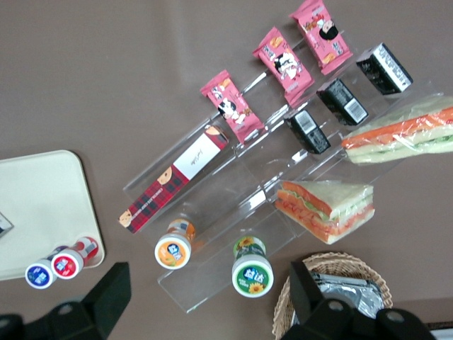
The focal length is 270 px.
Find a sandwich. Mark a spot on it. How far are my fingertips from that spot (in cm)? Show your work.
Where the fingertips would meet: pixel (212, 264), depth ≈ 15.5 cm
Sandwich: pixel (330, 208), depth ≈ 31.4 cm
Forward = object depth - fingertip depth = 31.4 - 15.5 = 15.9 cm
Right of the fingertips ≈ 12.6 cm
Down from the fingertips ≈ -0.9 cm
Total distance = sqrt(forward^2 + right^2 + down^2) = sqrt(15.9^2 + 12.6^2 + (-0.9)^2) = 20.3 cm
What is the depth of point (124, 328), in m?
0.643
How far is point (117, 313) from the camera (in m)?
0.123
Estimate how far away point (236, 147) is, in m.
0.550
